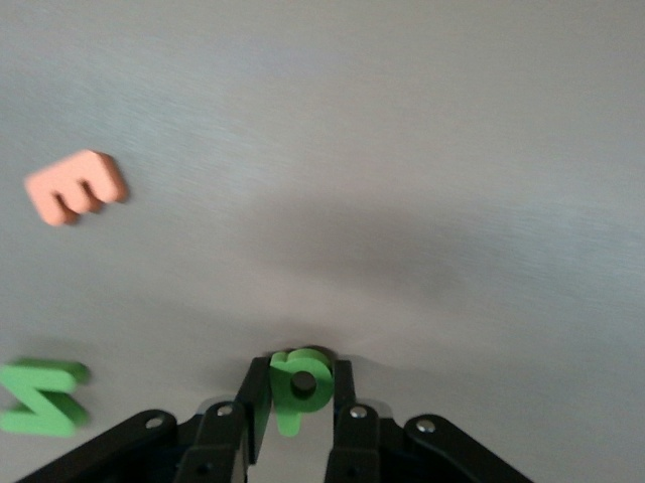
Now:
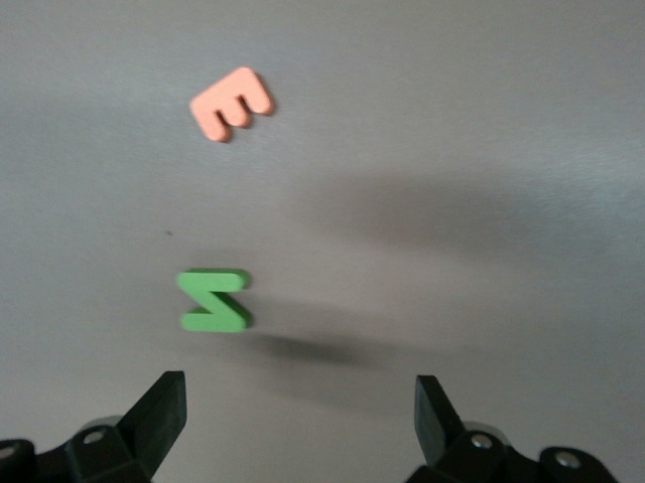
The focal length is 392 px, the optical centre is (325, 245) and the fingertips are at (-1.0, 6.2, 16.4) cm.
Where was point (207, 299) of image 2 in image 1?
[31, 397]
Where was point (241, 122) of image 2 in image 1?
[84, 208]
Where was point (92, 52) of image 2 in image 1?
out of view
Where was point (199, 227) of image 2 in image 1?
[32, 315]
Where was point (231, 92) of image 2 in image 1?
[73, 175]
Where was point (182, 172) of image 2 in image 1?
[16, 254]
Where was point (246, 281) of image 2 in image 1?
[80, 377]
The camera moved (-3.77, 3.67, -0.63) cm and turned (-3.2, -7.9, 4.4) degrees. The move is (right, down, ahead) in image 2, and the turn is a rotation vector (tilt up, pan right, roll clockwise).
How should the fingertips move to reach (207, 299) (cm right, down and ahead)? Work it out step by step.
In image 1: (31, 397)
Lens distortion: small
Without the rotation = (31, 397) rotated by (3.2, 7.9, -4.4) degrees = (123, 379)
Disparity in x = 123 - 207 = -84 px
Pixels from centre = 123 - 325 = -202 px
Depth = (focal length * move right - pixels from centre * move ahead) / disparity = (392 * (-3.77) - (-202) * (-0.63)) / (-84) = (-1477.84 - 127.26) / (-84) = -1605.1 / (-84) = 19.1 cm
Right of the camera = (x - centre x) * depth / focal length = (207 - 325) * 19.1 / 392 = -5.7 cm
Down from the camera = (y - centre y) * depth / focal length = (299 - 245) * 19.1 / 392 = 2.6 cm
From the fingertips = (right, down, depth) - fingertips = (-5.7, 2.6, 19.1) - (-1.0, 6.2, 16.4) = (-4.7, -3.6, 2.7) cm
Is that point where the fingertips would close? no
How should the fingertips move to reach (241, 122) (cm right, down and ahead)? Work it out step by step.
In image 1: (84, 208)
Lens distortion: small
Without the rotation = (84, 208) rotated by (3.2, 7.9, -4.4) degrees = (149, 205)
Disparity in x = 149 - 241 = -92 px
Pixels from centre = 149 - 325 = -176 px
Depth = (focal length * move right - pixels from centre * move ahead) / disparity = (392 * (-3.77) - (-176) * (-0.63)) / (-92) = (-1477.84 - 110.88) / (-92) = -1588.72 / (-92) = 17.3 cm
Right of the camera = (x - centre x) * depth / focal length = (241 - 325) * 17.3 / 392 = -3.7 cm
Down from the camera = (y - centre y) * depth / focal length = (122 - 245) * 17.3 / 392 = -5.4 cm
From the fingertips = (right, down, depth) - fingertips = (-3.7, -5.4, 17.3) - (-1.0, 6.2, 16.4) = (-2.7, -11.6, 0.9) cm
Is that point where the fingertips would close? no
